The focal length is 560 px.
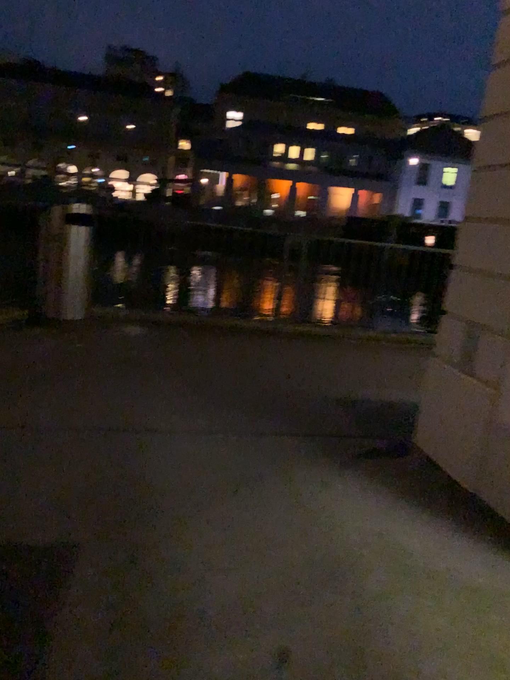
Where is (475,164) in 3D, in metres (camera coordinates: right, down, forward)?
(1.20, -0.91, 3.05)

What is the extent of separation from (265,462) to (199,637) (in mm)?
1327

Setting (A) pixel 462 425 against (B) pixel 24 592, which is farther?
(A) pixel 462 425

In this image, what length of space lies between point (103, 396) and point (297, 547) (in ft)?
6.33

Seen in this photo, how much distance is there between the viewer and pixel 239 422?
3.57 m

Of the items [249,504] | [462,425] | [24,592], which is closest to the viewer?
[24,592]

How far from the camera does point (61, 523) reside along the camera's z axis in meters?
2.34

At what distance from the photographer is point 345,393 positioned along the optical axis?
438cm

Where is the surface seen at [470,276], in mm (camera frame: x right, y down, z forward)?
(1167, -304, 3037)

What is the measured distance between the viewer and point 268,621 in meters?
1.87

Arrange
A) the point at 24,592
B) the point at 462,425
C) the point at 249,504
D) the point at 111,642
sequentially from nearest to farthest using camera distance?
the point at 111,642 → the point at 24,592 → the point at 249,504 → the point at 462,425

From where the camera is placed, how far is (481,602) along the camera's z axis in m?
2.06

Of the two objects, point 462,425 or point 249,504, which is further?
point 462,425

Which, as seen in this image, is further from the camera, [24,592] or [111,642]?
[24,592]

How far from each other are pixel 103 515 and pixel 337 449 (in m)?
1.47

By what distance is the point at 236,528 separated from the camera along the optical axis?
2383mm

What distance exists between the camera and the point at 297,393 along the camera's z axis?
4266 mm

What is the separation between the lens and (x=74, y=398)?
144 inches

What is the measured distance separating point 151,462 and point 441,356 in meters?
1.72

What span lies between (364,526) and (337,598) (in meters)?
0.52

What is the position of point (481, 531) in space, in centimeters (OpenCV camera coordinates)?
(103, 90, 254)

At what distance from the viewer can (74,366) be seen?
4312 mm

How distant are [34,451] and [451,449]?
7.36 ft
